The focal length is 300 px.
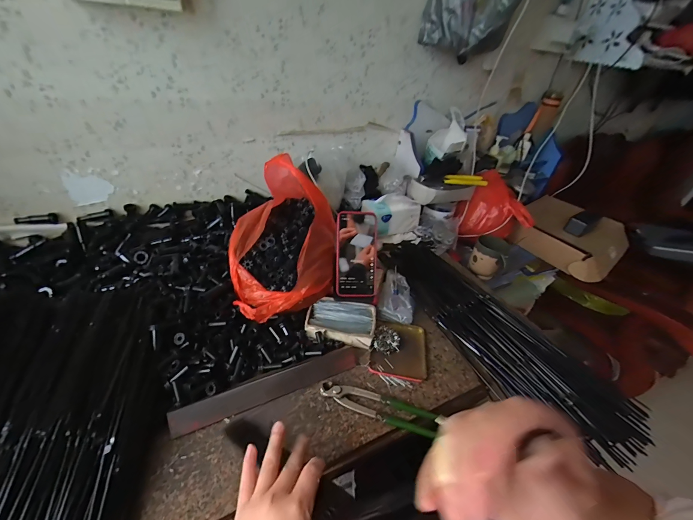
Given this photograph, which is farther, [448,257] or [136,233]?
[448,257]

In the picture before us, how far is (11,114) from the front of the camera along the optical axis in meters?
0.537

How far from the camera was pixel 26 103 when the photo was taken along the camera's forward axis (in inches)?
21.18

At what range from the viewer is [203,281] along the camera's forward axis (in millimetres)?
538

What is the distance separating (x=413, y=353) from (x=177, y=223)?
62.7 centimetres

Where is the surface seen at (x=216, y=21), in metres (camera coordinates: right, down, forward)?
(-0.260, -0.477, 0.599)

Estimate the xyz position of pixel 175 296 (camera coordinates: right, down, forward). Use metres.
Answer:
(-0.295, 0.063, 0.519)

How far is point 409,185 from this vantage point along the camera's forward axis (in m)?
0.937

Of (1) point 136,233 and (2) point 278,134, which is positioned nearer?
(1) point 136,233

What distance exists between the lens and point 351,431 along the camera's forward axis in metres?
0.441

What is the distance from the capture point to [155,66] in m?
0.592

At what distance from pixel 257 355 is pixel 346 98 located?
0.688 metres

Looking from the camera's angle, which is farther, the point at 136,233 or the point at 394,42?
the point at 394,42

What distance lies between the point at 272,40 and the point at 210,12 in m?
0.126

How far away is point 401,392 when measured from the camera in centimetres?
50.0

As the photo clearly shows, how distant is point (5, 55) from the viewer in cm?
50.0

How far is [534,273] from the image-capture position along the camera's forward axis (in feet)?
3.581

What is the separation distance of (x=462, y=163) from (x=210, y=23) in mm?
773

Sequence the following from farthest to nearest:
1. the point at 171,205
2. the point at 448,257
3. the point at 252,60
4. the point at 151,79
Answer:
the point at 448,257, the point at 171,205, the point at 252,60, the point at 151,79

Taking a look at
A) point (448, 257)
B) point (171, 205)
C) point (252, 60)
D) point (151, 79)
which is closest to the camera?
point (151, 79)

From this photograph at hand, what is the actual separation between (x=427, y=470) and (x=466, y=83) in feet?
3.557

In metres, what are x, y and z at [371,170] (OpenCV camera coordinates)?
(0.078, -0.281, 0.944)

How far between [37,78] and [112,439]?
62.1cm
